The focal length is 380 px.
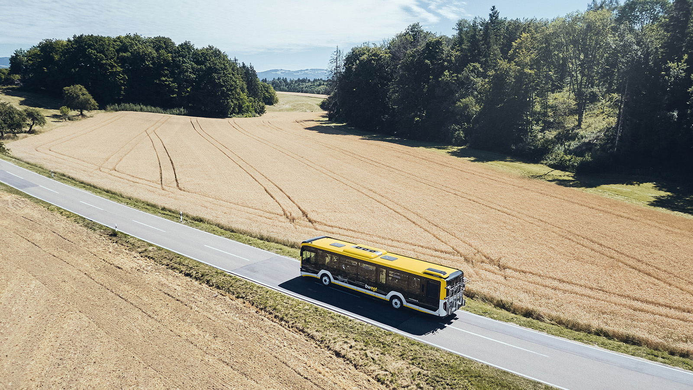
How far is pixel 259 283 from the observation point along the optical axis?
869 inches

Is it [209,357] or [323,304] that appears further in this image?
[323,304]

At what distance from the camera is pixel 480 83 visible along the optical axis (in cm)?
6919

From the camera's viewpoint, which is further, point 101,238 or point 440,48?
point 440,48

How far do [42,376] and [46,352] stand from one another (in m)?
1.58

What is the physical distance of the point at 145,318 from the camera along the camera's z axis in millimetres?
18016

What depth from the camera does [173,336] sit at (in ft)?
54.8

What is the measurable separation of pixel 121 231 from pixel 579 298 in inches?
1255

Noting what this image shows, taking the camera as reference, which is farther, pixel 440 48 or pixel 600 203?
pixel 440 48

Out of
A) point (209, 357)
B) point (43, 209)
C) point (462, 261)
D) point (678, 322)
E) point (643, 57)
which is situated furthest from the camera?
point (643, 57)

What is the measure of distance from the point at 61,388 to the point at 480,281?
68.5ft

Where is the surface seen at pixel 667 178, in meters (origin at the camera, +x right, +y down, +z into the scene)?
(37.04, -1.87, 43.66)

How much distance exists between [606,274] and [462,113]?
1984 inches

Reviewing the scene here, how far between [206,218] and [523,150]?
47579mm

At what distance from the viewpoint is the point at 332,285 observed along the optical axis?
21891 mm

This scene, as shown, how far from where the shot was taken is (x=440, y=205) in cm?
3775

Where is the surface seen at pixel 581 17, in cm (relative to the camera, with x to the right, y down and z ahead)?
(3670, -2763, 5912)

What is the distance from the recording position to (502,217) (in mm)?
34531

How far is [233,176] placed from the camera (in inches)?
1875

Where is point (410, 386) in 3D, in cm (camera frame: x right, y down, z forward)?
(240, 718, 1421)

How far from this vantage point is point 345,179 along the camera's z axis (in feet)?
155

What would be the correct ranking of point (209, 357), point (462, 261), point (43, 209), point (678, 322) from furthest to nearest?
point (43, 209)
point (462, 261)
point (678, 322)
point (209, 357)

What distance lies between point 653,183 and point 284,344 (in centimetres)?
4694
